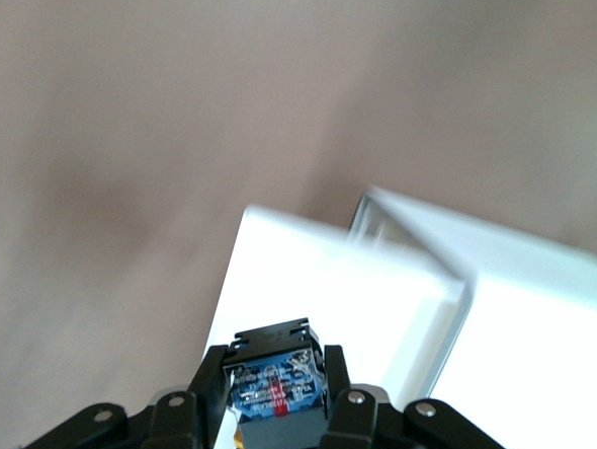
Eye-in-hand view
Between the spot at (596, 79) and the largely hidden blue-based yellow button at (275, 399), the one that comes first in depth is the largely hidden blue-based yellow button at (275, 399).
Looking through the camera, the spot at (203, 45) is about 44 cm away.
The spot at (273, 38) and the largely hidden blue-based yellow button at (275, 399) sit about 41 cm from each other.
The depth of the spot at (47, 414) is 58 cm.
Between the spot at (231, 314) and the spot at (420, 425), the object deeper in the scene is the spot at (231, 314).
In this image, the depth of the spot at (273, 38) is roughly 44 cm.
